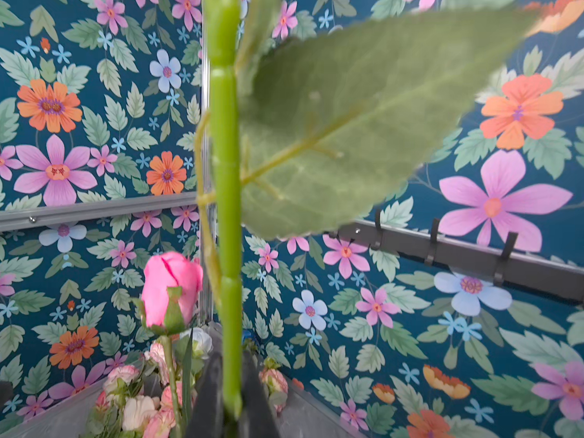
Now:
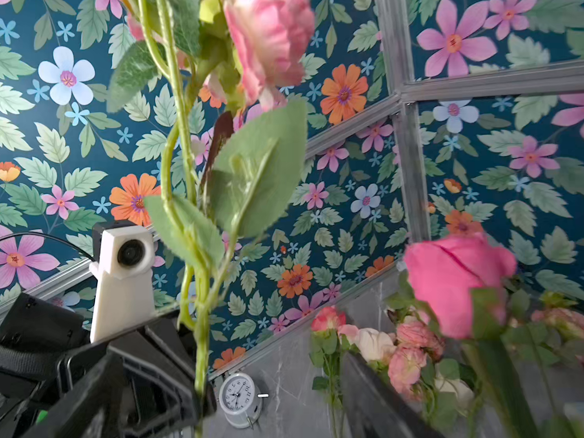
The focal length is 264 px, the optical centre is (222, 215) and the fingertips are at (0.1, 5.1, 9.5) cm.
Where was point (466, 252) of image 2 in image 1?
[176, 263]
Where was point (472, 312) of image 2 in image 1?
[167, 306]
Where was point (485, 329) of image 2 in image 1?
[172, 320]
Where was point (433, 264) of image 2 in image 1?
[155, 270]
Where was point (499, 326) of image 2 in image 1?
[183, 319]
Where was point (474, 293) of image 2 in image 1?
[170, 291]
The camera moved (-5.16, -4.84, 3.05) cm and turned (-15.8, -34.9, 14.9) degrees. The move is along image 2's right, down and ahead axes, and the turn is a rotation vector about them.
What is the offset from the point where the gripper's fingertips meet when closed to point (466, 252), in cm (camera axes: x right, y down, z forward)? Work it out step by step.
In image 1: (176, 263)
Lens distortion: small
With the camera's turn undone = (176, 263) rotated by (15.8, 34.9, -14.9) degrees = (349, 177)
Shift in x = 349 − 466 = -117 px
Pixels from centre = 349 − 222 = 127 px
Depth = (focal length × move right − pixels from centre × move ahead) ÷ shift = (264 × (-5.16) − 127 × 3.05) ÷ (-117) = (-1362.24 − 387.35) ÷ (-117) = -1749.59 ÷ (-117) = 15.0 cm
Right of the camera = (x − centre x) × depth ÷ focal length = (466 − 222) × 15.0 ÷ 264 = 13.9 cm
Down from the camera = (y − centre y) × depth ÷ focal length = (252 − 215) × 15.0 ÷ 264 = 2.1 cm
Offset = (right, down, depth) − fingertips = (13.9, 2.1, 15.0) − (0.1, 5.1, 9.5) = (13.8, -3.0, 5.5) cm
Between the fingers? no
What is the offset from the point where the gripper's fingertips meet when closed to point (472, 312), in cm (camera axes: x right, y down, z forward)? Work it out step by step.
In image 1: (167, 306)
Lens distortion: small
With the camera's turn undone = (167, 306) rotated by (15.8, 34.9, -14.9) degrees = (350, 222)
Shift in x = 350 − 472 = -122 px
Pixels from centre = 350 − 222 = 128 px
Depth = (focal length × move right − pixels from centre × move ahead) ÷ shift = (264 × (-5.16) − 128 × 3.05) ÷ (-122) = (-1362.24 − 390.4) ÷ (-122) = -1752.64 ÷ (-122) = 14.4 cm
Right of the camera ≈ 13.6 cm
Down from the camera ≈ 4.9 cm
Offset = (right, down, depth) − fingertips = (13.6, 4.9, 14.4) − (0.1, 5.1, 9.5) = (13.5, -0.2, 4.9) cm
Between the fingers? no
